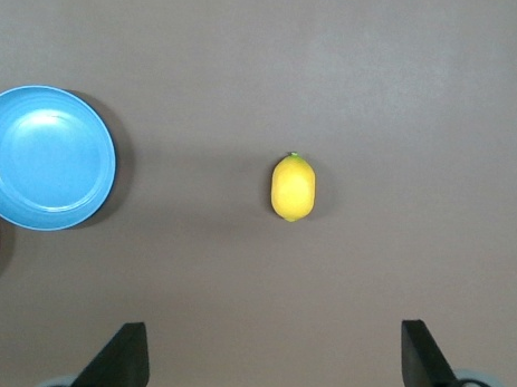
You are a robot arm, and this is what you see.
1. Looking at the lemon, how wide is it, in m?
Side to side, the width of the lemon is about 0.061 meters.
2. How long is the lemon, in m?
The longest visible dimension of the lemon is 0.091 meters.
